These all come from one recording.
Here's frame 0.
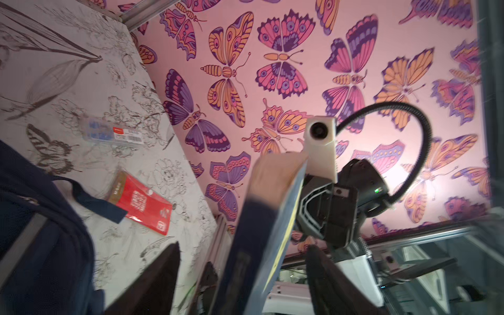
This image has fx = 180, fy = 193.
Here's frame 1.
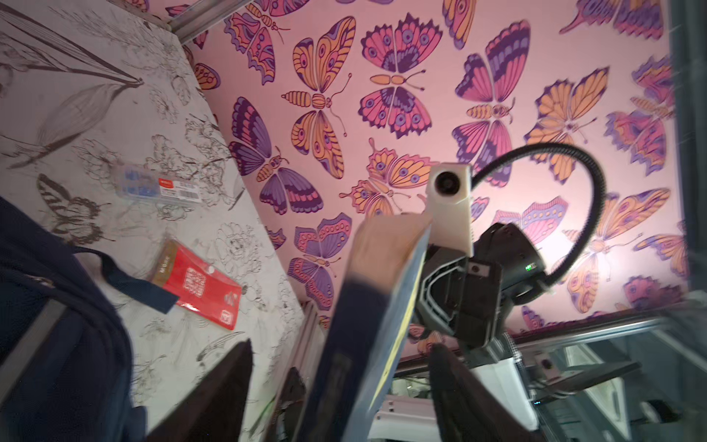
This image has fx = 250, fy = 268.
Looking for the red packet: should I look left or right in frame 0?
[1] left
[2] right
1
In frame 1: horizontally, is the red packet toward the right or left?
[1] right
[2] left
2
